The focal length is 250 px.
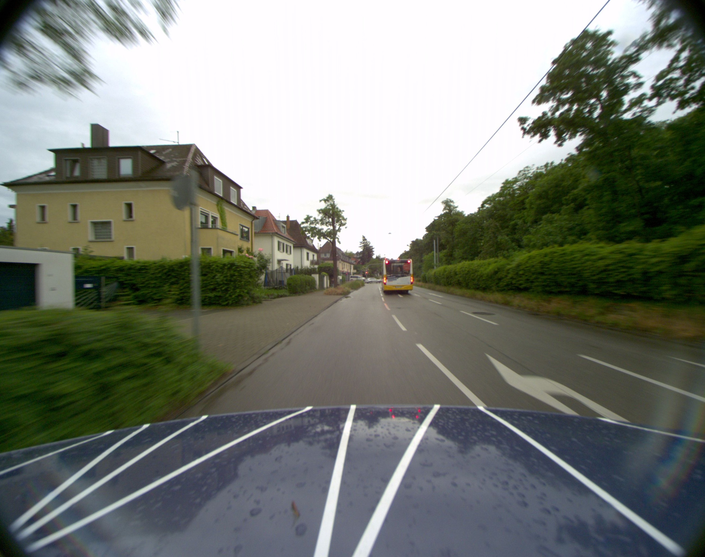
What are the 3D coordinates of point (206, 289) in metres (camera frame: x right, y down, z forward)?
(-7.39, 0.42, 12.39)

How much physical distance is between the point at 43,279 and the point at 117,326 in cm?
1109

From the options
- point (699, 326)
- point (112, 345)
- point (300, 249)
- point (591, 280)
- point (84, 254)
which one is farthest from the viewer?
point (300, 249)

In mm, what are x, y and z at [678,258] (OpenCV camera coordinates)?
(7589, -530, 5787)

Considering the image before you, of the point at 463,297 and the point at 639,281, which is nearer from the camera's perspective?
the point at 639,281

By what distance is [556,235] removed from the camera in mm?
16954

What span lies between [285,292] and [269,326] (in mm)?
13894

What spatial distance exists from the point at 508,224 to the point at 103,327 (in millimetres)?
34143

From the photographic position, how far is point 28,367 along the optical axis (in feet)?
7.44

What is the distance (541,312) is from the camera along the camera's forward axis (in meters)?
10.0

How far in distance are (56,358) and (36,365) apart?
0.16 meters

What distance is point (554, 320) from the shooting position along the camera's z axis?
9542 millimetres

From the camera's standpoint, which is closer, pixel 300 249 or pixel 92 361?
pixel 92 361

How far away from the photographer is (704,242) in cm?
538

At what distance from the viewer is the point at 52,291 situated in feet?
31.8

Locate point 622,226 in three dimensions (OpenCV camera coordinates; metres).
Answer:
(15.15, -3.05, 13.94)

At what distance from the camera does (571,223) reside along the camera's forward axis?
724 inches

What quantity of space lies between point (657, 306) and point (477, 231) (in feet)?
98.2

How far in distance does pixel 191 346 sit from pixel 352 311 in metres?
8.76

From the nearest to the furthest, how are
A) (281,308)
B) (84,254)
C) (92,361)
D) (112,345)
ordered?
1. (92,361)
2. (112,345)
3. (281,308)
4. (84,254)

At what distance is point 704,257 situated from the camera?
562 centimetres

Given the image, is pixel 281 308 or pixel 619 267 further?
pixel 281 308

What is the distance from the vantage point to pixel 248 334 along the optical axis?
23.2 feet
